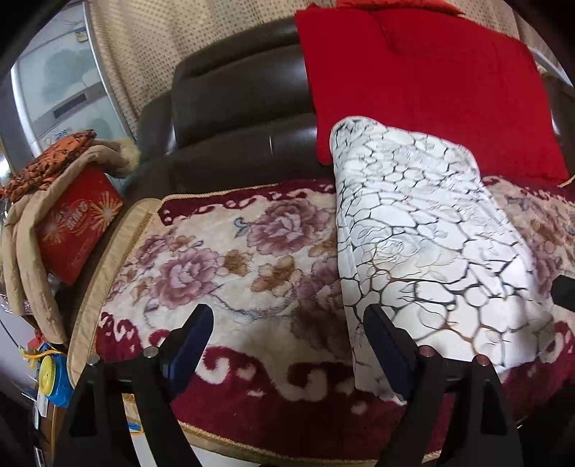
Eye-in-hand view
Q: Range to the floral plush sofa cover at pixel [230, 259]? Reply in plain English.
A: Approximately 343 millimetres.
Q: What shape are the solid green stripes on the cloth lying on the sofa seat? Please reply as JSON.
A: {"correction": "The cloth on the seat has no green stripes; it is white with a dark, irregular line and patch pattern."}
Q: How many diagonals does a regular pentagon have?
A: A regular pentagon has five diagonals.
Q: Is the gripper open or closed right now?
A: The gripper is open, with its dark fingers spread apart.
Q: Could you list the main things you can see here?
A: I can see a dark sofa with a floral cover, a patterned white cloth, a red cloth over the backrest, more fabrics on the armrest, a curtain, and dark gripper fingers.
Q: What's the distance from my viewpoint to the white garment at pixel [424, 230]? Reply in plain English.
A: Close to 167 millimetres.
